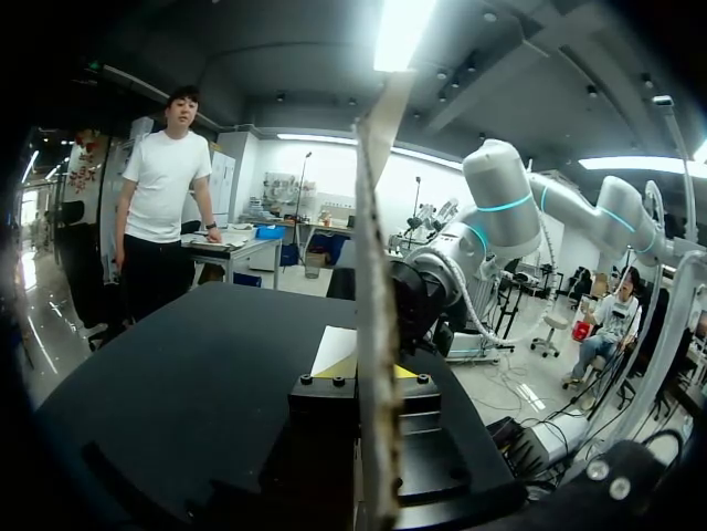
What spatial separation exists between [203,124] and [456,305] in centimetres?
472.9

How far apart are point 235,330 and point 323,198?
4344mm

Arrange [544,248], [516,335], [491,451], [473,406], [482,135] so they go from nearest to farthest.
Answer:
1. [491,451]
2. [473,406]
3. [516,335]
4. [482,135]
5. [544,248]

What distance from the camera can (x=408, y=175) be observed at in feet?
14.794

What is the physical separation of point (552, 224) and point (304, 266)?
5.677 m

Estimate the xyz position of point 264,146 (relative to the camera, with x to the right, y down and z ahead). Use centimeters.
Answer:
(-212.2, -270.4, 409.0)

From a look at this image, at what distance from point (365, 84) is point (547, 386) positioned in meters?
4.617

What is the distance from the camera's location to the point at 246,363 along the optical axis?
347mm

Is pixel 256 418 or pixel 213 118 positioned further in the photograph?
pixel 213 118

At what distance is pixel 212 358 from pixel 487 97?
4.192 m

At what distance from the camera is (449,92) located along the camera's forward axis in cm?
252.4

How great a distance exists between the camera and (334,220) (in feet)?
14.770

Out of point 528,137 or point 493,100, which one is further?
point 528,137

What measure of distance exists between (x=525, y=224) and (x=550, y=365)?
2.349 meters

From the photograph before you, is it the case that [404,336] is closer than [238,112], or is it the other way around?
[404,336]

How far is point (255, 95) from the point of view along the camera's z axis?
3196mm

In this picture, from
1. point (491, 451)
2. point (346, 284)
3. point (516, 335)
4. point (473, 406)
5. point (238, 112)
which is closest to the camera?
point (491, 451)

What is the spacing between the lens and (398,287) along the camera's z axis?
26.9 cm

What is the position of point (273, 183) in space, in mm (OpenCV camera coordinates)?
(-1869, -1864, 4275)

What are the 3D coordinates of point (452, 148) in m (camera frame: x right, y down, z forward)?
(1.791, -2.540, 4.004)

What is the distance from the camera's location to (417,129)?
152.75 inches

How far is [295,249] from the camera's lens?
158.74 inches

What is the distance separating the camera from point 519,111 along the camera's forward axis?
2.403m
